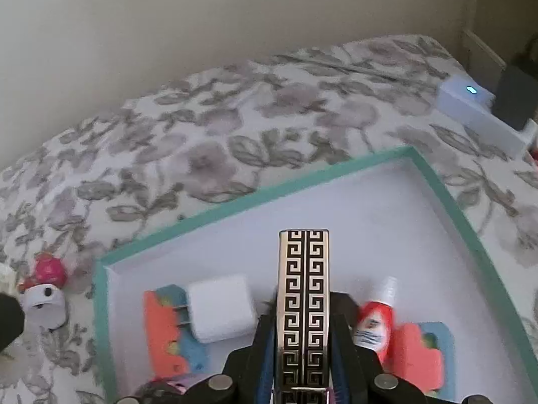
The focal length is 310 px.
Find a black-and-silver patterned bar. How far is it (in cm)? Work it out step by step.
Location: (303, 281)
Opposite edges: (276, 328), (329, 330)
Size in the image = √((329 - 276)² + (330 - 328)²) = 53 px
Physical size ≈ 1.9 cm
Distance = focal length · physical size / size in the image = 310 · 1.9 / 53 = 11.1 cm
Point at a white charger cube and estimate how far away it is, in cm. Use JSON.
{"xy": [220, 308], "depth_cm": 19.3}
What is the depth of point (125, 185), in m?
0.30
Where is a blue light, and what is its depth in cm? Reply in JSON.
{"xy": [472, 90], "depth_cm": 26.4}
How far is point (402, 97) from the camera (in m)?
0.31
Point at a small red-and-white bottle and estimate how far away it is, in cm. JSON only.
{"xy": [376, 316], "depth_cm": 18.6}
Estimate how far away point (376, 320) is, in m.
0.18
